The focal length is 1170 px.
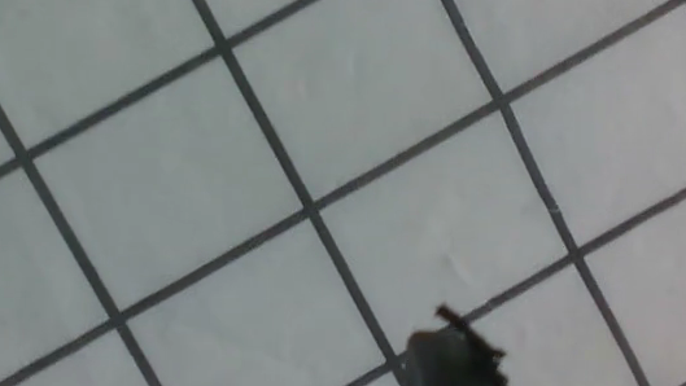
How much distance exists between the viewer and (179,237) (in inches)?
9.61

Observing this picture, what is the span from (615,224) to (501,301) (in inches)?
1.22

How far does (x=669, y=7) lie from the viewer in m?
0.268

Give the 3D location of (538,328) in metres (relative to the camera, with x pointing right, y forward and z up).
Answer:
(0.042, 0.267, -0.029)

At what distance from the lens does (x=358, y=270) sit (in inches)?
10.06

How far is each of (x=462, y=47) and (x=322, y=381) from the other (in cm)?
7.8

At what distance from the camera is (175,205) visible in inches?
9.58

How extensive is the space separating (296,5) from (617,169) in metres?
0.081

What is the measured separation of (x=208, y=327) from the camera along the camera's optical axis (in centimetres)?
24.8

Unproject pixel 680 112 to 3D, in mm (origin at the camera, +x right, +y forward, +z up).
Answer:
(74, 271, 18)

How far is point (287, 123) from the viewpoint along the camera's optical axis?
9.76 inches

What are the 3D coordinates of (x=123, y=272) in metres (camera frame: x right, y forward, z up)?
(-0.046, 0.242, -0.017)

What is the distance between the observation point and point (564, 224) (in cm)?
26.7

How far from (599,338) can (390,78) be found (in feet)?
0.246

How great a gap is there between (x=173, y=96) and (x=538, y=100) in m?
0.080

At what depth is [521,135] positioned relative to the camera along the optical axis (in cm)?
26.2

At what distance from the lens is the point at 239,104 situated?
24.5cm
